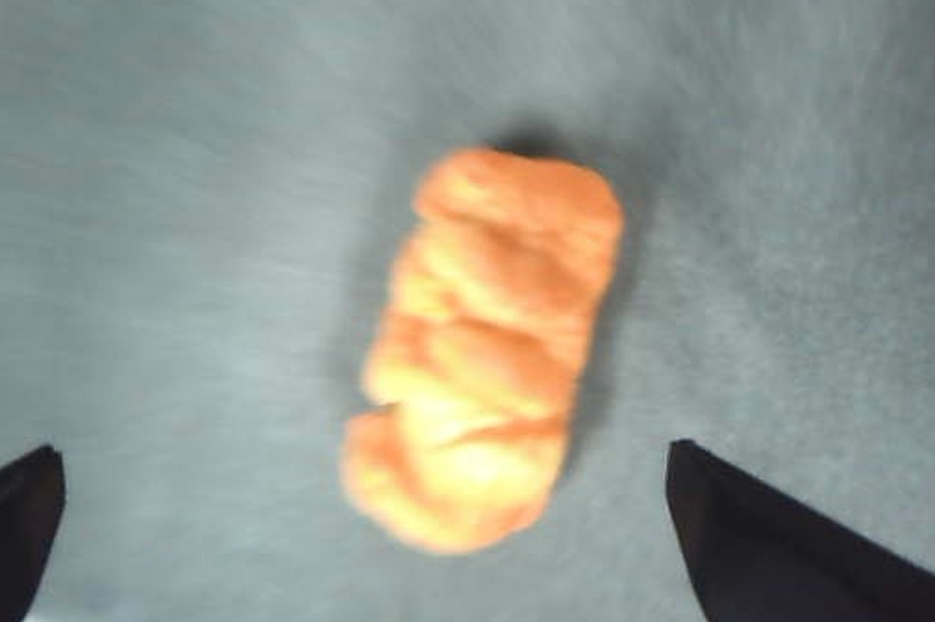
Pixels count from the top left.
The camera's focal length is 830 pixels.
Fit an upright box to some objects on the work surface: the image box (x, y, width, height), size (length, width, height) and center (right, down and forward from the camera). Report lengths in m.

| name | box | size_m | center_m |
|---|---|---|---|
| orange crumpled cloth | [343, 148, 279, 406] | [0.108, 0.058, 0.045] | [0.004, 0.011, 0.240] |

